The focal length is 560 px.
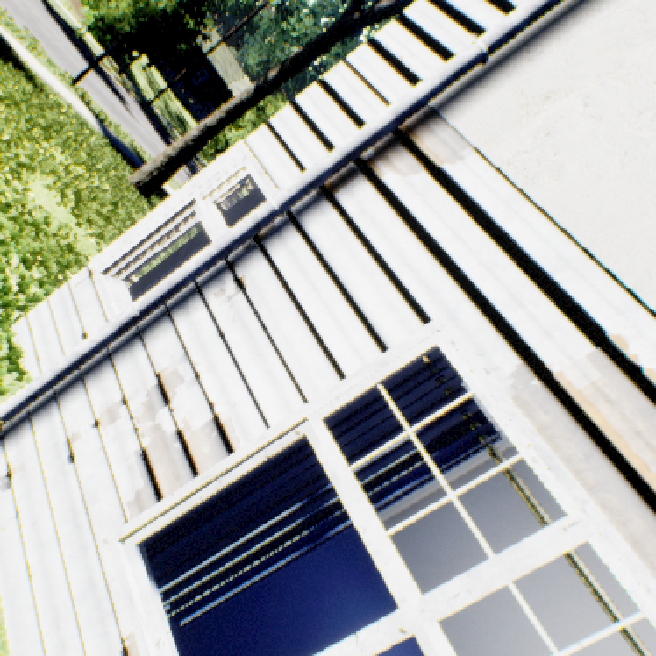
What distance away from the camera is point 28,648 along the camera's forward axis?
9.26ft

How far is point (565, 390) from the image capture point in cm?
245

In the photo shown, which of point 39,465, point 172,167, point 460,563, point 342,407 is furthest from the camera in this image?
point 172,167

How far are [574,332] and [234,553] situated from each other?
1.94 metres

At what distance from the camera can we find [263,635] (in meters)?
5.38

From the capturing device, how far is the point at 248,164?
4.15 metres

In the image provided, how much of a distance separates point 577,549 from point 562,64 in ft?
33.6

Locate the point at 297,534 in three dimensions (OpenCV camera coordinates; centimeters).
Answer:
(-18, 106, 293)

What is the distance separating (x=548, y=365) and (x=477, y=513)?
397 inches

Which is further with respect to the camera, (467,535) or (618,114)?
(467,535)

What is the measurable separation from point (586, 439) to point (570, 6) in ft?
7.15

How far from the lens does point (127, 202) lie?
1256cm

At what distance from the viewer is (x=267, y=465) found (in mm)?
3080

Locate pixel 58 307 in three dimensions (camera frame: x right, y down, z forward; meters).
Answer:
(-2.23, -0.17, 4.34)

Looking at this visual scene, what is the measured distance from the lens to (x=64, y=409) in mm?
3278

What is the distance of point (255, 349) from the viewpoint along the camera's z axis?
2.97m

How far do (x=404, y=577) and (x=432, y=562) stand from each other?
1014 centimetres

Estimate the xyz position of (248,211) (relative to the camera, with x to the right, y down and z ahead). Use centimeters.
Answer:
(-65, -93, 436)

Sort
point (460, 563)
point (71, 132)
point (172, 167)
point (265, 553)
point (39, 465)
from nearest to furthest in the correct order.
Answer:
1. point (265, 553)
2. point (39, 465)
3. point (460, 563)
4. point (71, 132)
5. point (172, 167)

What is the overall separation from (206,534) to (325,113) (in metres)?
2.94

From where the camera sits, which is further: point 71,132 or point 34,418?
point 71,132

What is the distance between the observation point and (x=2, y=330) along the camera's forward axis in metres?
4.31
